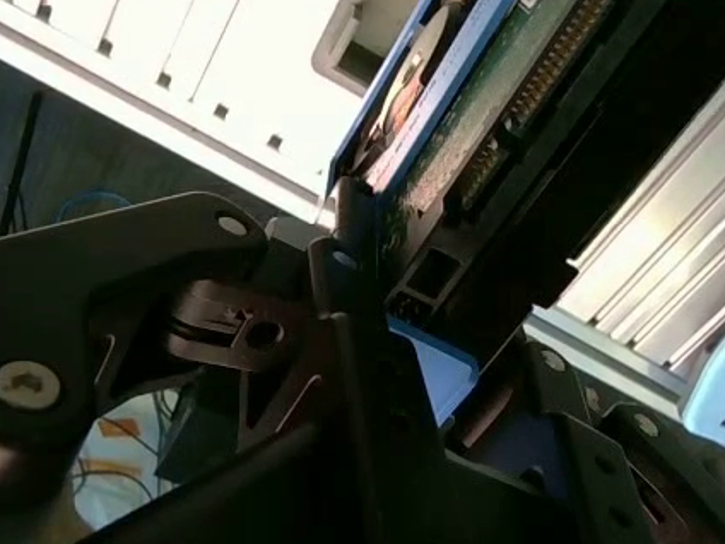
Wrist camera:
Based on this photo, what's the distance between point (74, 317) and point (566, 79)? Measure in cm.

8.0 cm or so.

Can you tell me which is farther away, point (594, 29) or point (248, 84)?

My answer is point (248, 84).

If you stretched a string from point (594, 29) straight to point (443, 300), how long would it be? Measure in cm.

~5.1 cm

